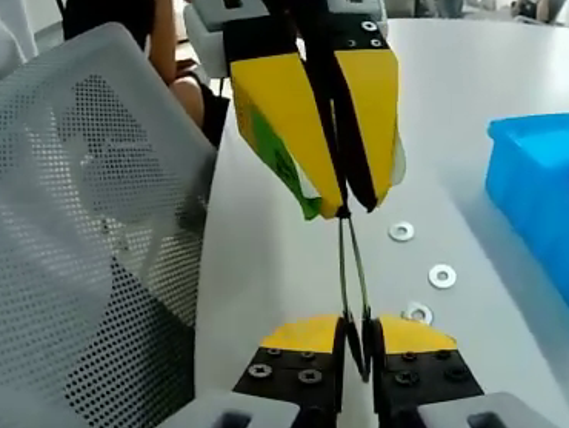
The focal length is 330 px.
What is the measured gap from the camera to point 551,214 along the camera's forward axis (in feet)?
0.437

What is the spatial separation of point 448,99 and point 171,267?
0.322 meters

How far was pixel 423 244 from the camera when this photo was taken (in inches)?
7.20

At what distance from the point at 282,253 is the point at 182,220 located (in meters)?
0.098

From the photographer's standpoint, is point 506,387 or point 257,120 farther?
point 506,387

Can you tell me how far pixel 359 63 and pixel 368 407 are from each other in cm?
13.7

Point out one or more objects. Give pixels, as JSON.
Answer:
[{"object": "tweezers", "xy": [348, 262]}]

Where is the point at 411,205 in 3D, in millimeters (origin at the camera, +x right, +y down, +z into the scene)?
(85, -5, 208)

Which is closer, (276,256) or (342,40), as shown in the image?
(342,40)

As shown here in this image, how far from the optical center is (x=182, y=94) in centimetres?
64.9

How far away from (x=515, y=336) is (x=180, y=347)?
18.8 cm

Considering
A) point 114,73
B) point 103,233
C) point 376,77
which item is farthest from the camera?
point 114,73

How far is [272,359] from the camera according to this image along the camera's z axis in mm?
85

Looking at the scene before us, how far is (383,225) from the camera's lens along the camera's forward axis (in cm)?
20.1

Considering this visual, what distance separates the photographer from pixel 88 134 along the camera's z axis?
203 mm

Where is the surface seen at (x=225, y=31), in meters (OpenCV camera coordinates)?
(-0.022, -0.058, 0.093)

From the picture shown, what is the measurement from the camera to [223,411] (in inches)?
2.31

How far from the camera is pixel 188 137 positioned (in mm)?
284
